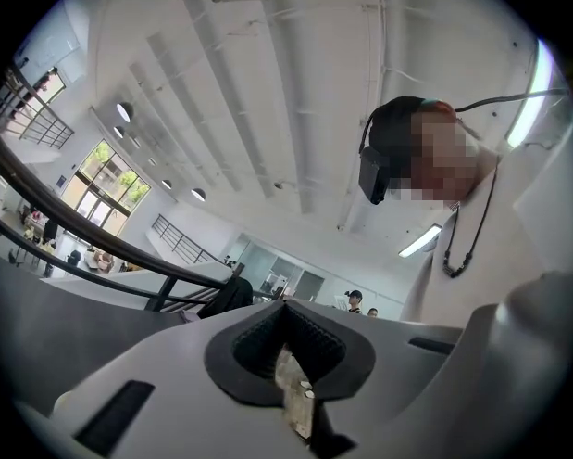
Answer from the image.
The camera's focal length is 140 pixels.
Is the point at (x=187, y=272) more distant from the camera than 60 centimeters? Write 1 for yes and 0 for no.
1
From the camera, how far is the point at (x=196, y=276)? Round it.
82 centimeters
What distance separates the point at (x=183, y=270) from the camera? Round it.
72 centimeters
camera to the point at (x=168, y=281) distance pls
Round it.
65 centimeters
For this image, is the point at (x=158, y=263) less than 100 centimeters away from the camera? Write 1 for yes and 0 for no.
1
